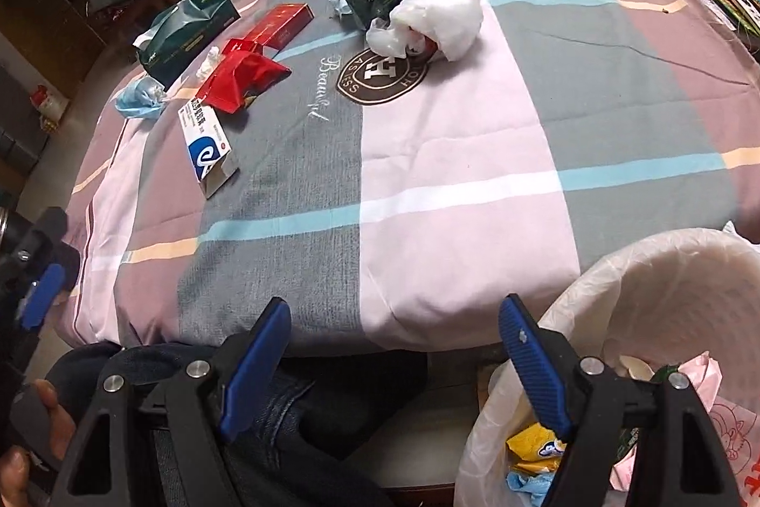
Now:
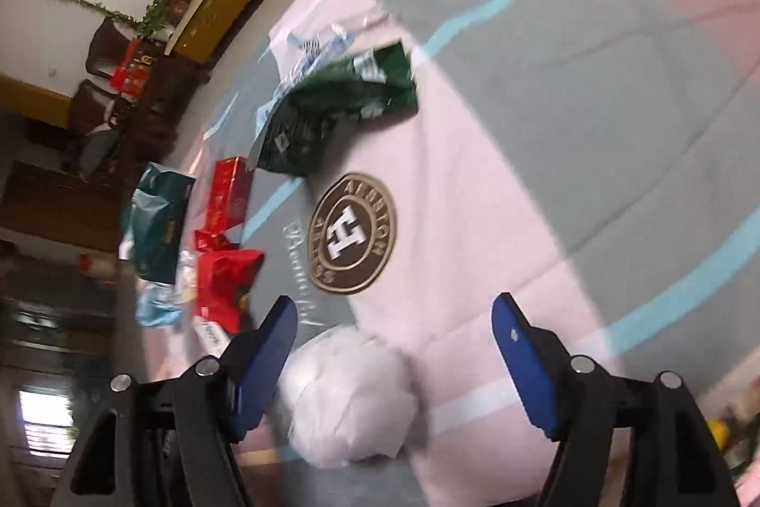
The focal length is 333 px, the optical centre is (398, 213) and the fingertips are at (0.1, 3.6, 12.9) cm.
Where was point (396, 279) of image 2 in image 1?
[412, 102]
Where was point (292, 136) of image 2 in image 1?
out of view
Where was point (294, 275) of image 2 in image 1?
[317, 87]
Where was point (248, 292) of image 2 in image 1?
[258, 95]
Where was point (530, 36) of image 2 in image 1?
[557, 22]
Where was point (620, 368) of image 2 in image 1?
[563, 203]
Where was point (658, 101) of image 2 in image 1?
[621, 78]
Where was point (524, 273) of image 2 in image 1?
[510, 122]
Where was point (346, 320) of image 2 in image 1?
[353, 121]
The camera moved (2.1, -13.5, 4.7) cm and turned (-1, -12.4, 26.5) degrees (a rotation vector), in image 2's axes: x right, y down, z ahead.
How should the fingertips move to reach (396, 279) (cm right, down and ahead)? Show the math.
Match in image 1: (412, 102)
Lens distortion: small
Without the rotation = (412, 102) rotated by (1, 12.4, -26.5) degrees = (429, 83)
Parallax in y = 83 - 279 = -196 px
Pixels from centre = 83 - 213 = -130 px
Depth = (focal length * move down - pixels from centre * move ahead) / parallax = (333 * (-13.5) - (-130) * 4.7) / (-196) = (-4495.5 - (-611)) / (-196) = -3884.5 / (-196) = 19.8 cm
Right of the camera = (x - centre x) * depth / focal length = (396 - 398) * 19.8 / 333 = -0.1 cm
Down from the camera = (y - centre y) * depth / focal length = (279 - 213) * 19.8 / 333 = 3.9 cm
From the fingertips = (right, down, depth) - fingertips = (-0.1, 3.9, 19.8) - (0.1, 3.6, 12.9) = (-0.2, 0.3, 6.9) cm
Between the fingers? no
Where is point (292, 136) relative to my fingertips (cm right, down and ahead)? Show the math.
Match in image 1: out of view, so can't triangulate
Estimated depth ≈ 22.2 cm
Right of the camera ≈ -7.4 cm
Down from the camera ≈ -5.4 cm
From the fingertips = (right, down, depth) - fingertips = (-7.4, -5.4, 22.2) - (0.1, 3.6, 12.9) = (-7.5, -9.0, 9.3) cm
Between the fingers? no
